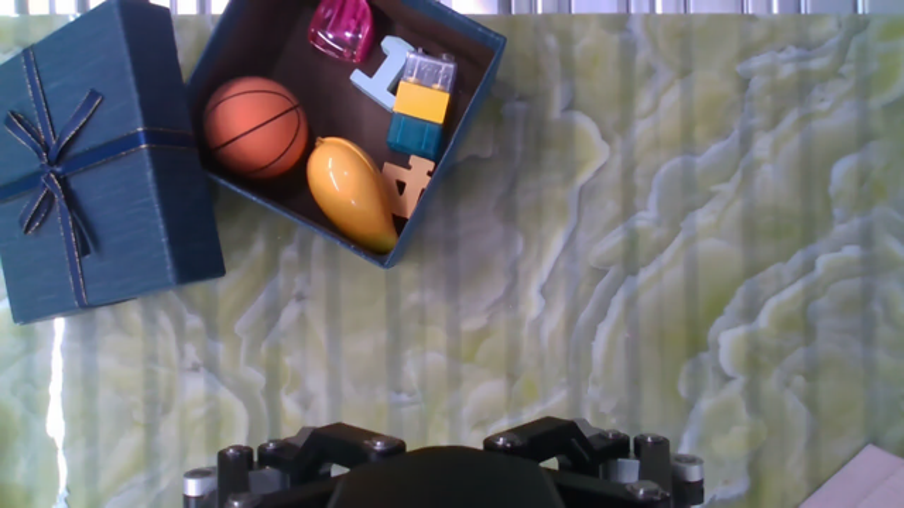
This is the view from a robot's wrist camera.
the orange basketball width (real)	2.2 in
the orange basketball distance from lens	14.4 in
the yellow block depth	15.6 in
